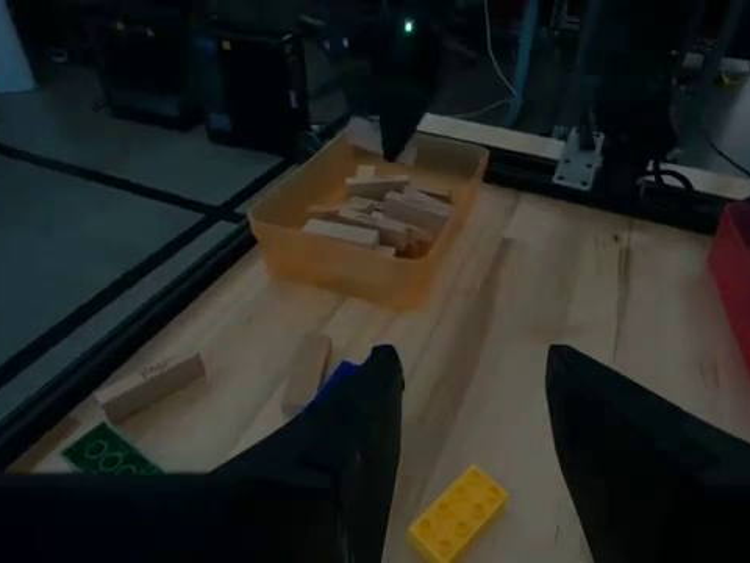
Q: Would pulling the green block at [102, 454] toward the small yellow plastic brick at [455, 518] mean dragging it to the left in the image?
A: no
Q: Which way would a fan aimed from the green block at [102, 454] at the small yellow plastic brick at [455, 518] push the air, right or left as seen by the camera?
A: right
